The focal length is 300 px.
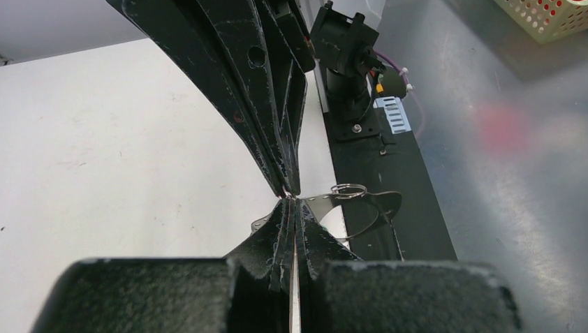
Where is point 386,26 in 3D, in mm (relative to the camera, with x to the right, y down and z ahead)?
(179, -272, 583)

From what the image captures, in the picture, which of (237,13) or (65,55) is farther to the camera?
(65,55)

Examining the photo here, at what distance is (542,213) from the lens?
1.269 ft

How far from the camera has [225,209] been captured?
43.9cm

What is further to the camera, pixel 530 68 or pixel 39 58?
pixel 39 58

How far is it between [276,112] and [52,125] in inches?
23.56

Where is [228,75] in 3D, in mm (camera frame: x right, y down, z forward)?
(-32, -44, 149)

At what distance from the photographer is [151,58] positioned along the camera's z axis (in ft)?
2.019

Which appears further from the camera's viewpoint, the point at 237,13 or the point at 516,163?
the point at 516,163

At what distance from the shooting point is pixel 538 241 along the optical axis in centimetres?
37.1

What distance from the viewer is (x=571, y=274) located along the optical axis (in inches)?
13.76

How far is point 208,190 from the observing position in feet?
1.501

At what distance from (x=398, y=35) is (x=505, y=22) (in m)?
0.196

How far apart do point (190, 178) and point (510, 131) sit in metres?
0.492

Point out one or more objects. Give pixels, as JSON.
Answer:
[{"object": "small silver ring", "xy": [348, 189]}]

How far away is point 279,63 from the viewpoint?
6.97 inches

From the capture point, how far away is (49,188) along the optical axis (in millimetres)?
497

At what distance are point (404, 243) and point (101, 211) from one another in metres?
0.445
